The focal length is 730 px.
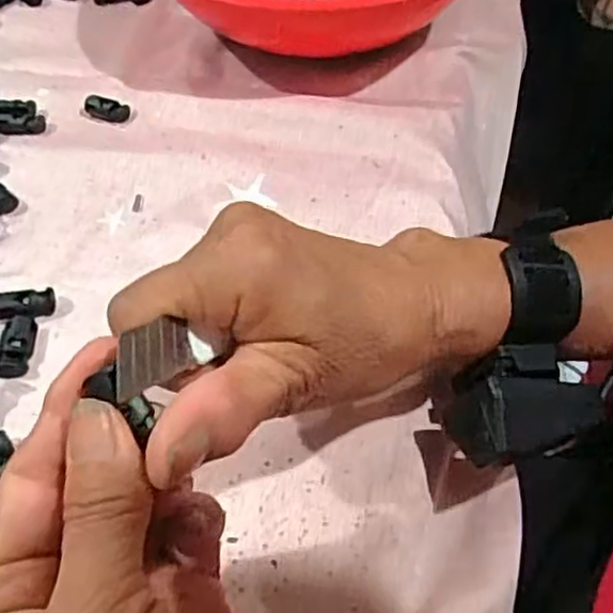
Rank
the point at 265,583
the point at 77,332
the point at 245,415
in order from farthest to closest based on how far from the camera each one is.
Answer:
the point at 77,332
the point at 265,583
the point at 245,415

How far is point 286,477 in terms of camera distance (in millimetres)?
309

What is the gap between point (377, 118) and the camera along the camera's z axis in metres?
0.431

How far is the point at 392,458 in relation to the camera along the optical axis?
311 millimetres

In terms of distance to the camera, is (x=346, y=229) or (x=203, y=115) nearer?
(x=346, y=229)

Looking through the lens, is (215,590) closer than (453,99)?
Yes

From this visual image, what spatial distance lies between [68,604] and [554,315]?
8.05 inches

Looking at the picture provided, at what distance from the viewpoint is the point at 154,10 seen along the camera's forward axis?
1.722 ft

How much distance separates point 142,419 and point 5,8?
433 millimetres

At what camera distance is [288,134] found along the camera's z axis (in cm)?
43.2

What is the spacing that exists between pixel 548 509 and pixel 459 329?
10.7cm

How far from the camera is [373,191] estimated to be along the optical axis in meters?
0.405

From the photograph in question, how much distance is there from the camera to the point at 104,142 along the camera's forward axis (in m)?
0.431

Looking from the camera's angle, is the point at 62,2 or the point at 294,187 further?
the point at 62,2

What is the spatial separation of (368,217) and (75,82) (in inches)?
8.77

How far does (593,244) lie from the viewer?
314 mm

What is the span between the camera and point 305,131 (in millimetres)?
431

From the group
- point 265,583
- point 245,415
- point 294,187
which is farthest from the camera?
point 294,187

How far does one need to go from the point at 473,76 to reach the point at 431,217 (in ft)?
0.493

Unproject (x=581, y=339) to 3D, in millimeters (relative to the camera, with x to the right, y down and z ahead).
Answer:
(119, 14, 309)

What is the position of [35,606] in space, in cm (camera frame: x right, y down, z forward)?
(-6.8, 7.5, 20.0)

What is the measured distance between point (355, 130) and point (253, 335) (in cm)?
22.5

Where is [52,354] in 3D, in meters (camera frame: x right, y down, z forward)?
(-0.116, 0.021, 0.352)
